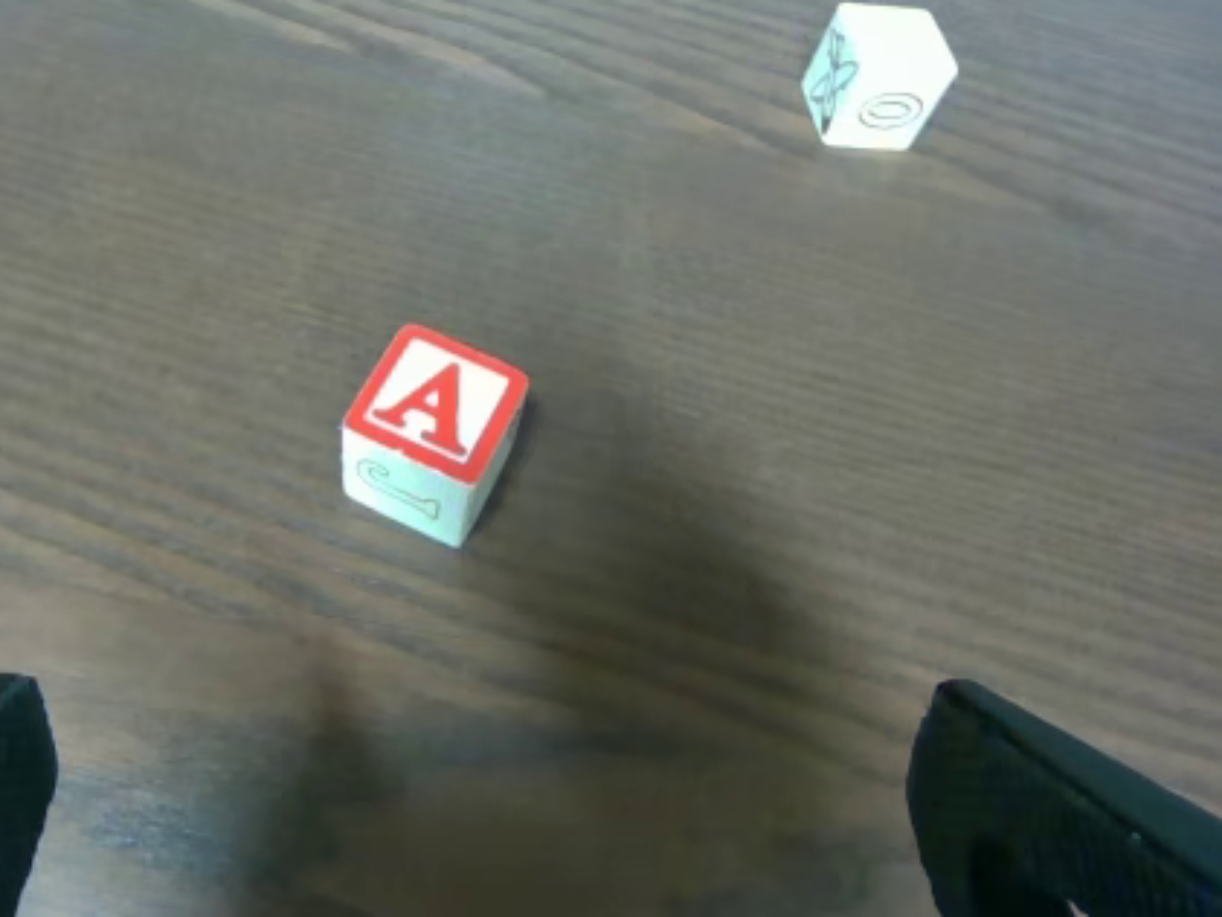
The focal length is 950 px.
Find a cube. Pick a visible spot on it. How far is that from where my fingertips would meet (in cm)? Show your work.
Where the fingertips would meet: at (465, 730), depth ≈ 9.5 cm
Cube: at (431, 422), depth ≈ 18.7 cm
Forward = object depth − fingertip depth = 18.7 − 9.5 = 9.2 cm
Right of the fingertips ≈ -0.8 cm
Down from the fingertips ≈ -2.9 cm
Straight-line distance = √(forward² + right² + down²) = √(9.2² + (-0.8)² + (-2.9)²) = 9.7 cm
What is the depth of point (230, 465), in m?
0.21
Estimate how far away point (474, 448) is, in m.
0.18
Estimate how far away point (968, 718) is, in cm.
8.6
